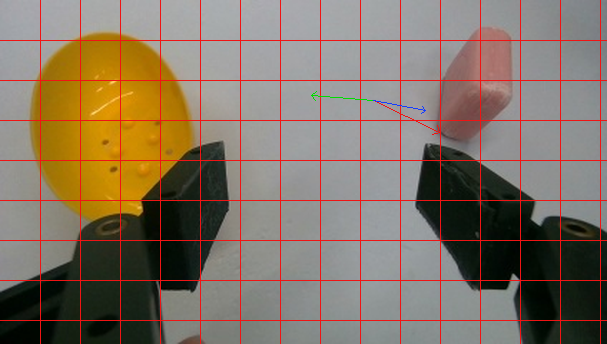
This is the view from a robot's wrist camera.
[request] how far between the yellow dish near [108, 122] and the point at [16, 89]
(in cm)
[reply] 9.7
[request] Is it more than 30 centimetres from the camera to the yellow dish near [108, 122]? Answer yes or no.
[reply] no
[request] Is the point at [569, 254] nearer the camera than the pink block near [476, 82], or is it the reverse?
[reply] point at [569, 254]
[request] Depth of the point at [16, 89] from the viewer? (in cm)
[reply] 22.2
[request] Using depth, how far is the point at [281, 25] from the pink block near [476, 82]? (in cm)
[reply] 17.5
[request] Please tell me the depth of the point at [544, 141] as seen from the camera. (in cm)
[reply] 25.5
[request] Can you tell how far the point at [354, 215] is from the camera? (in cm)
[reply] 20.4
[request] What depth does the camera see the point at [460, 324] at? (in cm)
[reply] 18.0
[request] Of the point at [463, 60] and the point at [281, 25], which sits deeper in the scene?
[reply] point at [281, 25]
